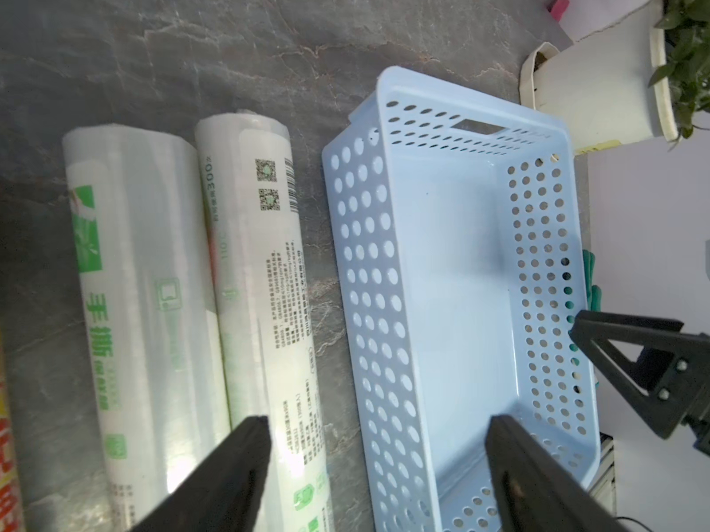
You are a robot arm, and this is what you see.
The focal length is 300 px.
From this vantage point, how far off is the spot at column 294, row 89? Roughly 0.22 meters.
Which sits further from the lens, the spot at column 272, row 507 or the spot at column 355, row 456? the spot at column 355, row 456
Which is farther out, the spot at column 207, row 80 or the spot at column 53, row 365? Looks like the spot at column 207, row 80.
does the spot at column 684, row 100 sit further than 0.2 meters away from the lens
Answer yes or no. Yes
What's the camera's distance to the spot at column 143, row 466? 0.13 meters, roughly.
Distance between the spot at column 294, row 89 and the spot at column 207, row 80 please The distance is about 0.06 meters.
